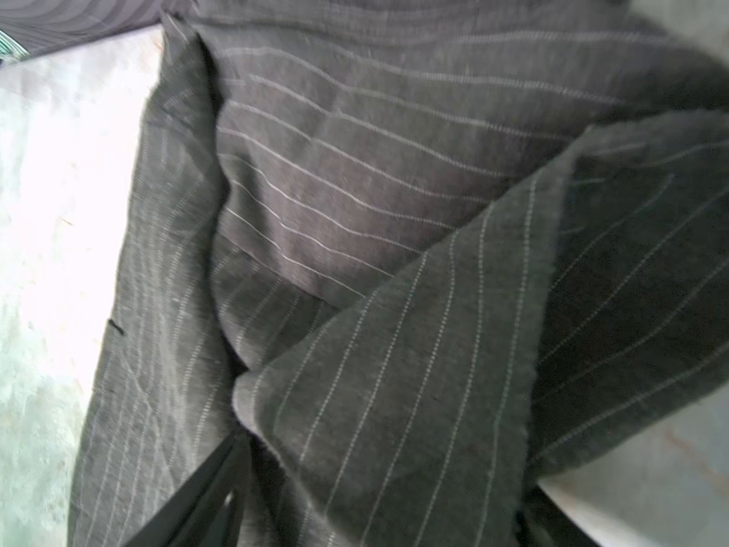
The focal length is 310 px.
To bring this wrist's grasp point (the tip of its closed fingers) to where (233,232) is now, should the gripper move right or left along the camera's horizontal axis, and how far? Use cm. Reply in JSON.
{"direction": "left", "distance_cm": 6.1}

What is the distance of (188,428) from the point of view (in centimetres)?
12.4

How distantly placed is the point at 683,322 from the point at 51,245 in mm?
396

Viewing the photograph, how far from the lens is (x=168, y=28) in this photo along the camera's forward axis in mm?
192

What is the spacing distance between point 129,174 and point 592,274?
10.49 inches

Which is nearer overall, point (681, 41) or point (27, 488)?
point (681, 41)

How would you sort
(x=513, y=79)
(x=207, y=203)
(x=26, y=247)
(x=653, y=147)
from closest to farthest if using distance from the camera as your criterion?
1. (x=653, y=147)
2. (x=513, y=79)
3. (x=207, y=203)
4. (x=26, y=247)

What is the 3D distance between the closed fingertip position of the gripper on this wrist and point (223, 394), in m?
0.061

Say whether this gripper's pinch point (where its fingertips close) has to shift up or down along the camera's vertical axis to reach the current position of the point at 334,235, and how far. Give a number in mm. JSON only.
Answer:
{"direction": "up", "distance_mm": 64}

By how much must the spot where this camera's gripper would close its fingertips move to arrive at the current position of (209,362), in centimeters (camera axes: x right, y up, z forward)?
(-6.1, 1.4, 3.2)

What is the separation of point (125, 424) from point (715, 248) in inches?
11.21

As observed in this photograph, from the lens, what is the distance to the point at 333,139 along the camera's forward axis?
5.20 inches

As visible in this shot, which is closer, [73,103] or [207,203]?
[207,203]

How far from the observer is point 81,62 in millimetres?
251

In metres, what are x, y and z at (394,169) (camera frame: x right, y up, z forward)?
(0.012, 0.038, 0.121)

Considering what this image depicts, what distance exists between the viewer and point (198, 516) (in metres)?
0.064

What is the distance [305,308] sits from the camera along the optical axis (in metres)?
0.132

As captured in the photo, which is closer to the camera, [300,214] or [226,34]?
[300,214]

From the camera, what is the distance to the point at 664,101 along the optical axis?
0.287 ft

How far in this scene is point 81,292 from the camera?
9.02 inches

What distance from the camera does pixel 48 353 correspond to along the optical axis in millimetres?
249

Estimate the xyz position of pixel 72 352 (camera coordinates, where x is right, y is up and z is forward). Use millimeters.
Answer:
(-227, -57, 230)

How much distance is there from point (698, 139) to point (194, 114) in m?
0.202

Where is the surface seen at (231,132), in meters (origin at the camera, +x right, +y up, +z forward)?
(-0.070, 0.070, 0.159)

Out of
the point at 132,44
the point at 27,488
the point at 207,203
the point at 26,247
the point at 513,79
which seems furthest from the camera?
the point at 26,247

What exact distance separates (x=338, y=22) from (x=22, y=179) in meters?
0.365

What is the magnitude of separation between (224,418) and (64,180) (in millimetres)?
271
